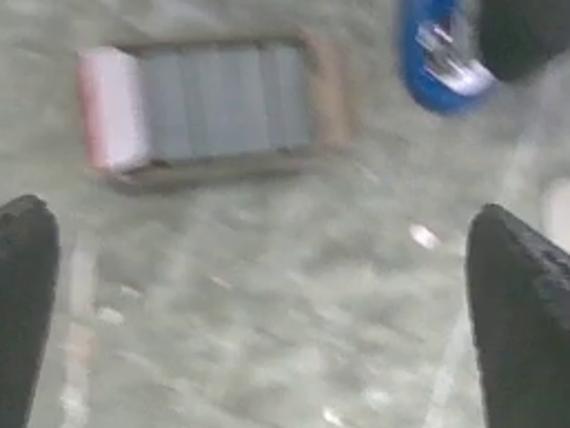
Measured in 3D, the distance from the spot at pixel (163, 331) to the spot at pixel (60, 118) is 7.1 cm.
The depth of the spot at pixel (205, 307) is 30.3 cm.
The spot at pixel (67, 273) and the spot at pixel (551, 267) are 19.6 cm apart.
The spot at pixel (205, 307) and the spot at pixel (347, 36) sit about 10.4 cm from each other.
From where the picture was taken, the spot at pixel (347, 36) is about 32.6 cm away.
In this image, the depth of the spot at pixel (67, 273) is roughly 28.5 cm.
